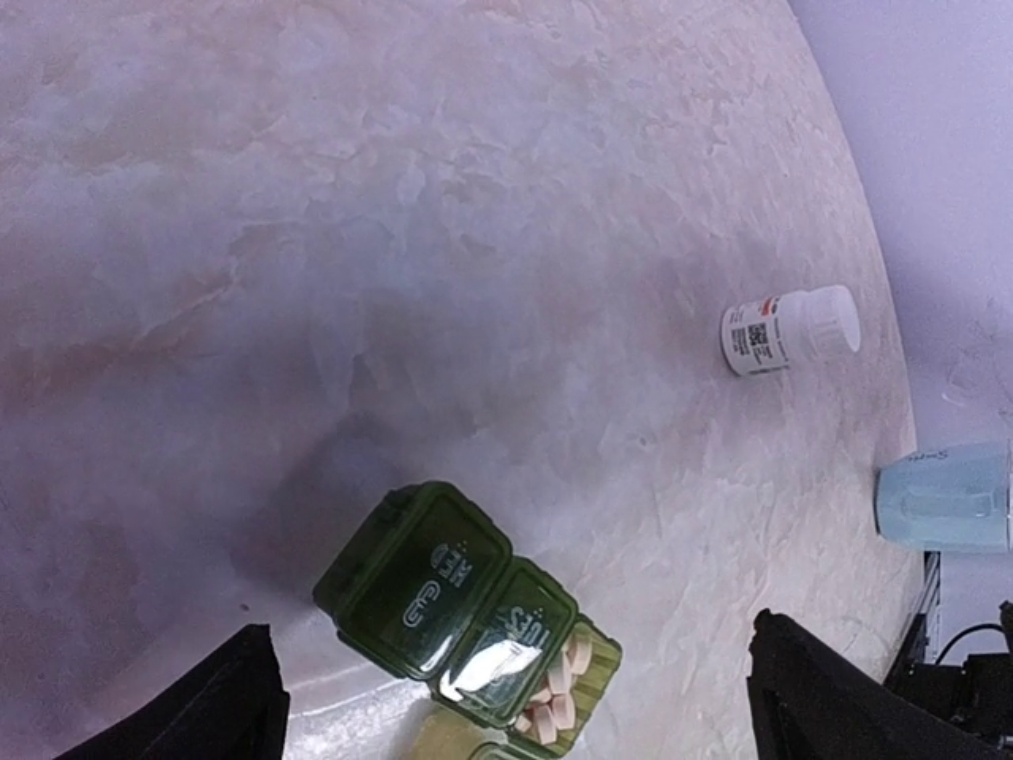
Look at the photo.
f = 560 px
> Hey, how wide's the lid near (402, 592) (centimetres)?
3.2
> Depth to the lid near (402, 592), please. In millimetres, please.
110
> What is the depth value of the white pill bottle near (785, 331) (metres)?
0.213
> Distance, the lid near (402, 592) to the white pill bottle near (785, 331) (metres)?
0.184
